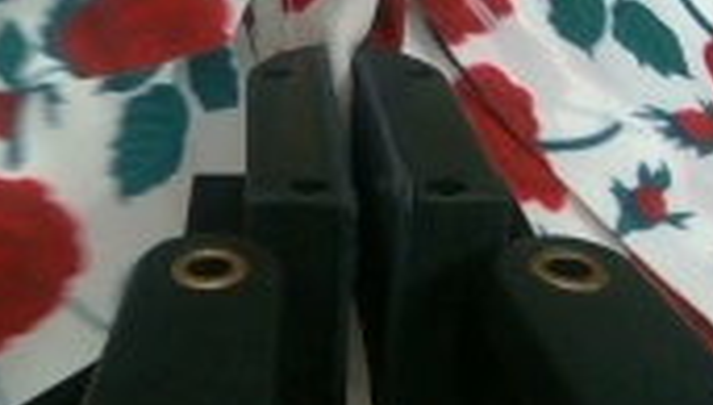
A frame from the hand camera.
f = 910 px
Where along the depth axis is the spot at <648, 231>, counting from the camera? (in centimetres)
16.7 cm
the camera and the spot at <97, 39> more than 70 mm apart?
Yes
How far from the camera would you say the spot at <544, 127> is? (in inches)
6.8 in
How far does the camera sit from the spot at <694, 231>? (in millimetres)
168 mm
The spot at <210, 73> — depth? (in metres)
0.166 m
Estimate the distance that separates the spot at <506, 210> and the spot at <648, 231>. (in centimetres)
9.4 cm
